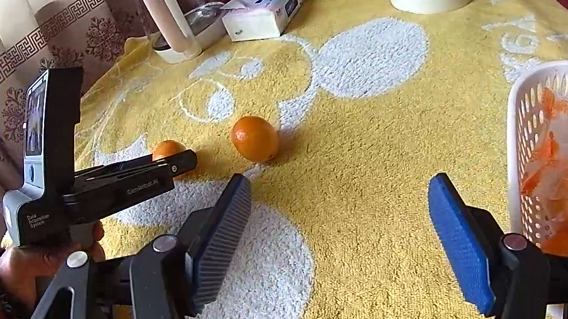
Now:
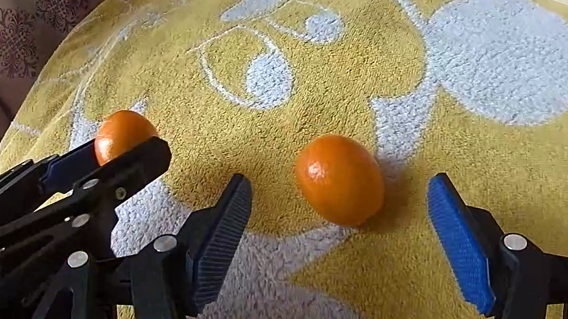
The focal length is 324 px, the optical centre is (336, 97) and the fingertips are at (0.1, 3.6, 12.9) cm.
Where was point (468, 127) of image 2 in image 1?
[334, 104]
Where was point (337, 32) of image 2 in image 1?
[259, 70]
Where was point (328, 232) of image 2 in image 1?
[253, 170]
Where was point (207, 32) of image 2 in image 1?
[180, 86]
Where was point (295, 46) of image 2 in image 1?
[235, 84]
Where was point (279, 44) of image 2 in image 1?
[225, 84]
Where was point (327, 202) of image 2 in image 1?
[248, 151]
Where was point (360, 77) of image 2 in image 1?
[272, 92]
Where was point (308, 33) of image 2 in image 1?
[242, 74]
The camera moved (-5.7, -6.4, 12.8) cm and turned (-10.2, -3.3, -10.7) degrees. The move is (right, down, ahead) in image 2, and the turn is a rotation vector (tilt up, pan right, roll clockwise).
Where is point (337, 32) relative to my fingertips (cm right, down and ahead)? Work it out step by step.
Same point in image 1: (259, 70)
Lens distortion: small
With the camera's turn undone = (259, 70) rotated by (10.2, 3.3, 10.7) degrees = (288, -1)
Shift in x = 288 - 337 = -49 px
Pixels from centre = 288 - 336 = -48 px
Depth = (focal length * move right - pixels from centre * move ahead) / shift = (324 * (-5.7) - (-48) * 12.8) / (-49) = (-1846.8 - (-614.4)) / (-49) = -1232.4 / (-49) = 25.2 cm
Right of the camera = (x - centre x) * depth / focal length = (337 - 336) * 25.2 / 324 = 0.1 cm
Down from the camera = (y - centre y) * depth / focal length = (32 - 97) * 25.2 / 324 = -5.1 cm
Offset = (right, down, depth) - fingertips = (0.1, -5.1, 25.2) - (0.1, 3.6, 12.9) = (0.0, -8.7, 12.3) cm
Between the fingers? no
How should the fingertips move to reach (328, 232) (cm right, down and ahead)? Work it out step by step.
Same point in image 1: (253, 170)
Lens distortion: small
With the camera's turn undone = (253, 170) rotated by (10.2, 3.3, 10.7) degrees = (268, 97)
Shift in y = 97 - 232 = -135 px
Pixels from centre = 97 - 97 = 0 px
Depth = (focal length * move down - pixels from centre * move ahead) / shift = (324 * (-6.4) - 0 * 12.8) / (-135) = (-2073.6 - 0) / (-135) = -2073.6 / (-135) = 15.4 cm
Right of the camera: about -0.4 cm
Down from the camera: about 6.8 cm
Offset = (right, down, depth) - fingertips = (-0.4, 6.8, 15.4) - (0.1, 3.6, 12.9) = (-0.5, 3.2, 2.5) cm
Between the fingers? no
